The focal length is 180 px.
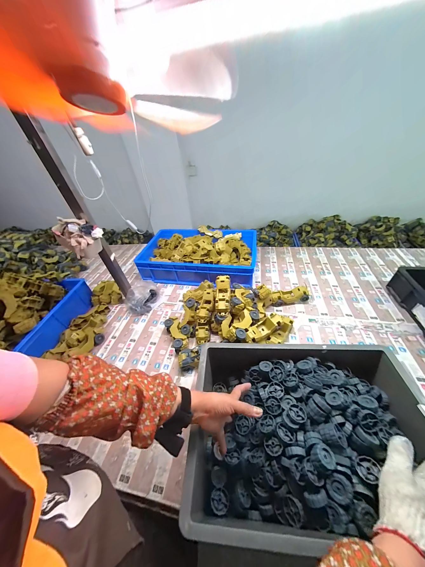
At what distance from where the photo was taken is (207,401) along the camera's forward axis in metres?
0.373

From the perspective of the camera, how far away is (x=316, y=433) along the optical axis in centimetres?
40.1

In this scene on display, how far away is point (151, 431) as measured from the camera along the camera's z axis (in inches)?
11.91

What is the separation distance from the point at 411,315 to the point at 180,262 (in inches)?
40.49

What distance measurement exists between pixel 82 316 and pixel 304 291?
3.420ft

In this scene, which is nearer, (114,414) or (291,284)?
(114,414)

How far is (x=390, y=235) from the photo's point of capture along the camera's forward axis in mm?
1683

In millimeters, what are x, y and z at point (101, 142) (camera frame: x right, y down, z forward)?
(-346, -440, 572)

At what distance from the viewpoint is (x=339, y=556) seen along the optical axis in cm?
21.6

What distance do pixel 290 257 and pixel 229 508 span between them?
3.544 feet

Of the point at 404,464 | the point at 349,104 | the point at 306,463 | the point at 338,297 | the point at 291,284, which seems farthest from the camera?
the point at 349,104

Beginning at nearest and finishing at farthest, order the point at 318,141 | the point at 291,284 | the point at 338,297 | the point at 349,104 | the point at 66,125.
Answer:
the point at 66,125 < the point at 338,297 < the point at 291,284 < the point at 349,104 < the point at 318,141

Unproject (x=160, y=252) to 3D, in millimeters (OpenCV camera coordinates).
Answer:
(-316, -187, 1108)

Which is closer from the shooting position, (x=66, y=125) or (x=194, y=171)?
(x=66, y=125)

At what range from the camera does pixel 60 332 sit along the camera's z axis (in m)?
0.797

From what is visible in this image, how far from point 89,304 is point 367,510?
116.8cm

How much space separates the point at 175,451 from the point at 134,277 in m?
0.963

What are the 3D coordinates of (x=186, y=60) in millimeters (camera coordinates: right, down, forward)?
(-58, -490, 402)

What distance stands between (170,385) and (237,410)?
5.97 inches

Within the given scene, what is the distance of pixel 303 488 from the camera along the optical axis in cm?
35.6

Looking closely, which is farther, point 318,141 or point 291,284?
point 318,141

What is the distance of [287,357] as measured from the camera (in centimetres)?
53.9

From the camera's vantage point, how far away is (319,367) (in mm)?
522
